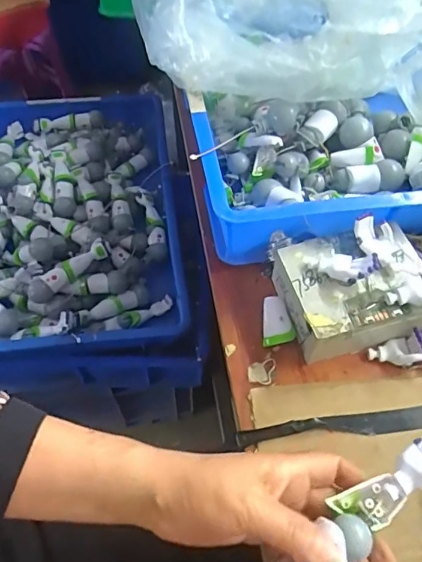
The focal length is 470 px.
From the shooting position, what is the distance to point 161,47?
468 mm

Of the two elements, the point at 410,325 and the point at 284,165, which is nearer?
the point at 410,325

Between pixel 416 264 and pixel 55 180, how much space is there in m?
0.627

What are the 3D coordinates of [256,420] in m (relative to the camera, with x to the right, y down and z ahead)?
(0.037, 0.112, 0.388)

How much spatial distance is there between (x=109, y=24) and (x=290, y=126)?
1149mm

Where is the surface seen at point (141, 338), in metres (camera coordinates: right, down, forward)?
(-0.103, 0.084, 0.707)

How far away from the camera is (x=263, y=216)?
39.9 centimetres

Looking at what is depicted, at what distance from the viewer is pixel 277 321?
16.64 inches

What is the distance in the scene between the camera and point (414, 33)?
424mm

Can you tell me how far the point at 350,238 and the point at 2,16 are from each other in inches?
47.32

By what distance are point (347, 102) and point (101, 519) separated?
0.463 meters

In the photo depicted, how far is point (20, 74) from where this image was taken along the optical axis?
1.663 meters

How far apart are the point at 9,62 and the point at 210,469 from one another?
172.0 cm

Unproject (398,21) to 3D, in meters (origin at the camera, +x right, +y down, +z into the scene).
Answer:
(0.173, -0.239, 0.408)

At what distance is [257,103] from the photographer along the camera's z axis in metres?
0.544

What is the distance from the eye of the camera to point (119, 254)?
2.645 feet

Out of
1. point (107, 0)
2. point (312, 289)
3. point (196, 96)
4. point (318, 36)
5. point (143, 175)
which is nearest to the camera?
point (312, 289)

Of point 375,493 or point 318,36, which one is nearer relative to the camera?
point 375,493

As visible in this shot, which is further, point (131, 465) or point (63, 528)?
point (63, 528)

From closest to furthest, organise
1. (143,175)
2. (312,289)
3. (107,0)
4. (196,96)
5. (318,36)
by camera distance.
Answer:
(312,289)
(318,36)
(196,96)
(107,0)
(143,175)

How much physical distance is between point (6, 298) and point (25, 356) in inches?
3.82

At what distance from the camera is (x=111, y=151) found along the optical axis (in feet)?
3.114

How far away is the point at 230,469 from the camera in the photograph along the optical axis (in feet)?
0.970
